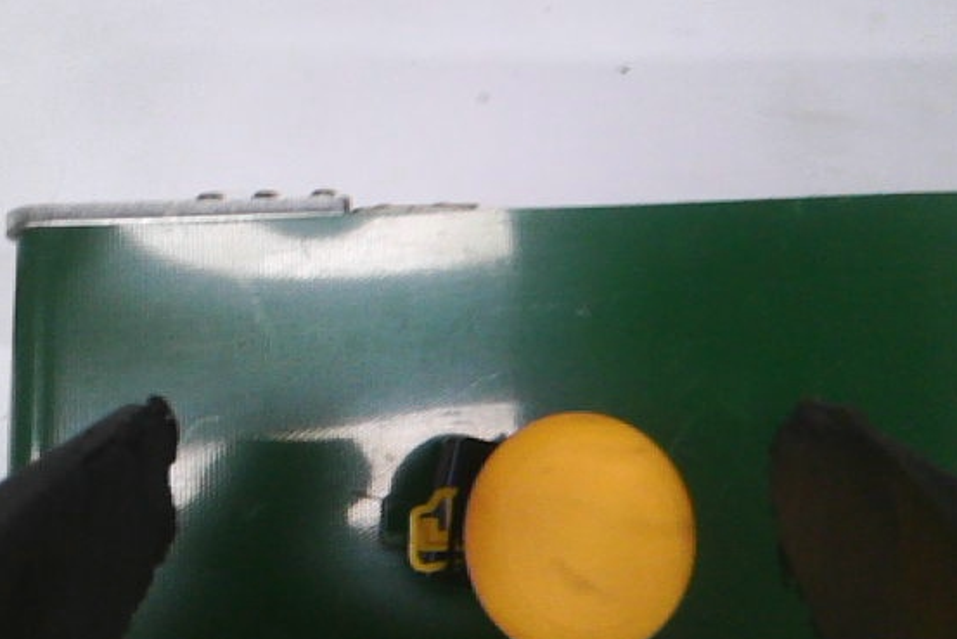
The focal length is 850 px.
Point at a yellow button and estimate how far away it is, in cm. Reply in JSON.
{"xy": [578, 516], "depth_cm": 14.7}
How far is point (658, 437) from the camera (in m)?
0.216
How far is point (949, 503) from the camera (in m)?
0.076
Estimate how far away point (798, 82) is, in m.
0.327
